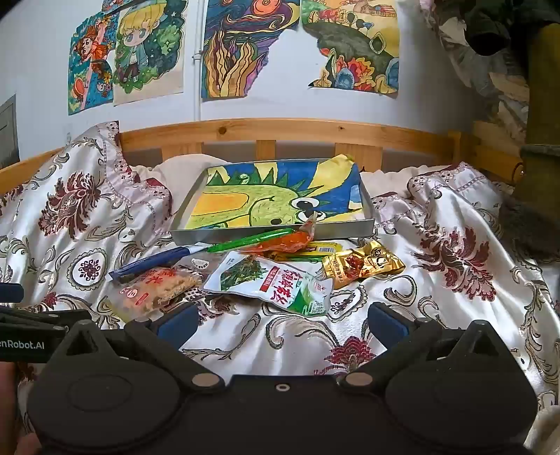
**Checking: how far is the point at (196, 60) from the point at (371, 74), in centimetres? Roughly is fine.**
That's roughly 47 cm.

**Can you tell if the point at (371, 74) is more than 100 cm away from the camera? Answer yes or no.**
No.

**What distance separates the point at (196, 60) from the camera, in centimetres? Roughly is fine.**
It's roughly 56 cm from the lens.

